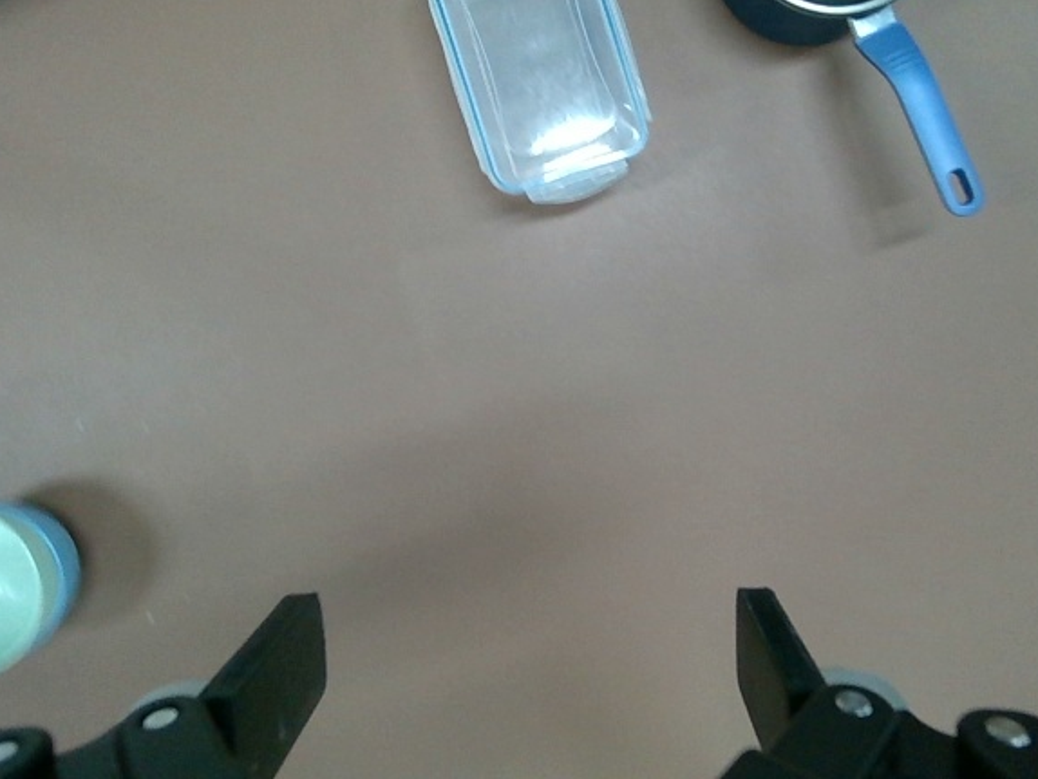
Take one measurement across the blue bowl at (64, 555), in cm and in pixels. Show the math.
True size ≈ 11.3 cm
Opposite edges: (37, 508), (37, 647)
Size in the image = 647 - 508 = 139 px
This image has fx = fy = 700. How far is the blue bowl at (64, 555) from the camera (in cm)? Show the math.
Distance = focal length · true size / size in the image = 700 · 11.3 / 139 = 56.9 cm
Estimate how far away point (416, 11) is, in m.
0.598
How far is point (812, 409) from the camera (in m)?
0.633
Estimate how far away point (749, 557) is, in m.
0.643
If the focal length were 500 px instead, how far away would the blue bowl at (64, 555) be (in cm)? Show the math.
Distance = focal length · true size / size in the image = 500 · 11.3 / 139 = 40.6 cm
